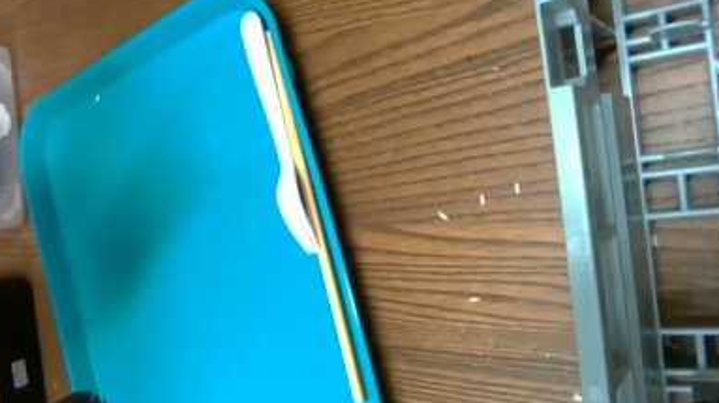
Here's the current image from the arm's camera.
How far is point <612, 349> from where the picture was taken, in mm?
209 millimeters
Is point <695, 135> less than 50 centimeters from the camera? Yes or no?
yes
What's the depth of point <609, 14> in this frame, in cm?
28.1 centimeters
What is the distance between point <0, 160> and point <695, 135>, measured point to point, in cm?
54.7 centimeters
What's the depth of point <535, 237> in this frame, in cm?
31.2 centimeters
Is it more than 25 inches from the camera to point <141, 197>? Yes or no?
no
